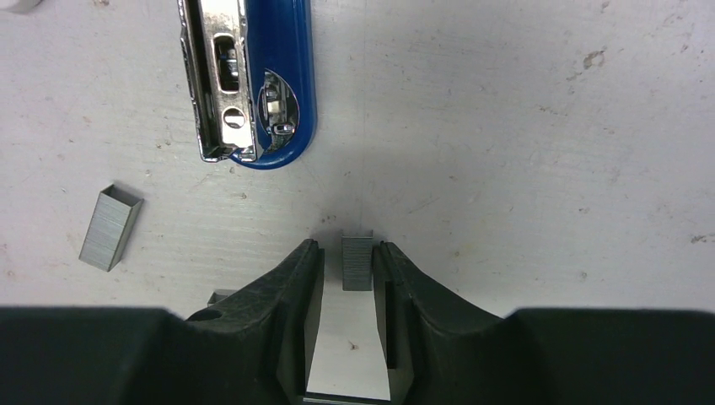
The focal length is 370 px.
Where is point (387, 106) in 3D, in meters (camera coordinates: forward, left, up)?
(0.124, -0.011, 0.032)

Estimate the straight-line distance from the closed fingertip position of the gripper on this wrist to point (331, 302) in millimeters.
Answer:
32

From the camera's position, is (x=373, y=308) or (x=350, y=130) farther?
(x=373, y=308)

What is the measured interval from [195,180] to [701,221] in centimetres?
19.7

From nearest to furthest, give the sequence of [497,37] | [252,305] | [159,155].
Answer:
[252,305]
[497,37]
[159,155]

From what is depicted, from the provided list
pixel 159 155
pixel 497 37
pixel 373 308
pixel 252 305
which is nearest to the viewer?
pixel 252 305

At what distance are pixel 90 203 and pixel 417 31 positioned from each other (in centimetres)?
14.0

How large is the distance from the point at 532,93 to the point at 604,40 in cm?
2.5

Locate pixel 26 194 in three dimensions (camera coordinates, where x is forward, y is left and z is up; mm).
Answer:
(144, 130, 3)

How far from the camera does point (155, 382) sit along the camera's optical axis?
0.03 meters

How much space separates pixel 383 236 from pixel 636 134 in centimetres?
9.7

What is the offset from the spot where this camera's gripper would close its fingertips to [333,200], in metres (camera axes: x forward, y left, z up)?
(-0.008, 0.005, 0.019)

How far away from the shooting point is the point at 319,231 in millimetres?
147

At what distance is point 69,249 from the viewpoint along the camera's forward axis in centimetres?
15.5

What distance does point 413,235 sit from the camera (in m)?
0.15

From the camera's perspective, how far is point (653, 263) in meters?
0.15

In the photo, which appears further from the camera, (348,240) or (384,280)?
(348,240)

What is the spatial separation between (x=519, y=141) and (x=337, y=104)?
6.5 centimetres

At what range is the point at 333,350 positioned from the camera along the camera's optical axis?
7.02 inches

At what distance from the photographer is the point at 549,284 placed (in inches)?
6.17

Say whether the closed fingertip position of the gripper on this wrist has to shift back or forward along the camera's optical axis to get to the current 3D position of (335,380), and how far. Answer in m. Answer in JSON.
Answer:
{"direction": "forward", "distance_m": 0.039}

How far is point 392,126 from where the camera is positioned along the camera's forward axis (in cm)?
12.7

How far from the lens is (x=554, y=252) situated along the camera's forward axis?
0.489ft

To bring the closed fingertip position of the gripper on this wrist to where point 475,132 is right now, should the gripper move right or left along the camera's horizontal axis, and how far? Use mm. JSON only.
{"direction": "right", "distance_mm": 45}

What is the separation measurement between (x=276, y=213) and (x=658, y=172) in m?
0.14

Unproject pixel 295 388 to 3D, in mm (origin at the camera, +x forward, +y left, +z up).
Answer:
(93, 15, -48)
